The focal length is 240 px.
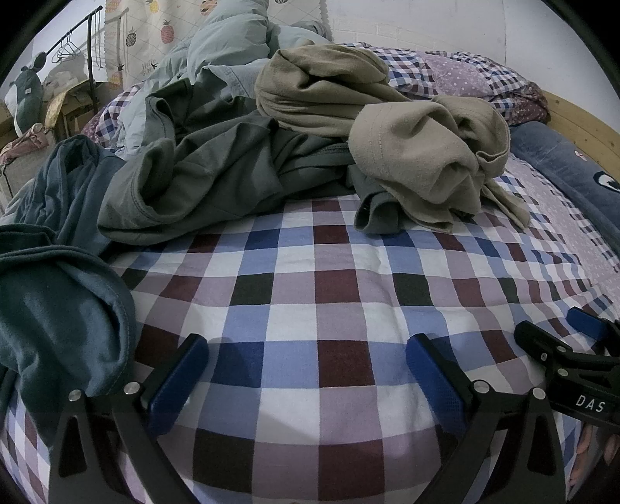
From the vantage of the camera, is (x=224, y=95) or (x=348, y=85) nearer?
(x=348, y=85)

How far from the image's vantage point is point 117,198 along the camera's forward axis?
4.91 inches

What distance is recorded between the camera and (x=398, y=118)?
0.116 meters

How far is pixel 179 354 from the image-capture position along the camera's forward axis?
8.5 centimetres

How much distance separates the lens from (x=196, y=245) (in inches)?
6.89

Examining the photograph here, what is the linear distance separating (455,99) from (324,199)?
0.519 feet

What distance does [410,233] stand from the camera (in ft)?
0.561

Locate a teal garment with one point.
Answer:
(58, 310)

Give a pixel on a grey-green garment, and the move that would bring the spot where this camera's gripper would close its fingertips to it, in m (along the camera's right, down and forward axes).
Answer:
(202,174), offset (-0.075, -0.103, 0.022)

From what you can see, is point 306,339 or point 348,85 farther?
point 348,85

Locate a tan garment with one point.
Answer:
[407, 147]

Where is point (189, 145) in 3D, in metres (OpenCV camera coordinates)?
(-0.097, -0.104, 0.164)

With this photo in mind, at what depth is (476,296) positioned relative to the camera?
0.134 metres

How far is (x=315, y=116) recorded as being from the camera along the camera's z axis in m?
0.180

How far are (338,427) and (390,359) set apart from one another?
1.61 inches

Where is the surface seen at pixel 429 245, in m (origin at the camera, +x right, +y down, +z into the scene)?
(0.094, -0.018, 0.163)

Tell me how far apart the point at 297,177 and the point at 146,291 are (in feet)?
0.481

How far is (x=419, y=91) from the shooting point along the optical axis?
48.6 cm

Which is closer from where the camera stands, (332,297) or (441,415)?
(441,415)
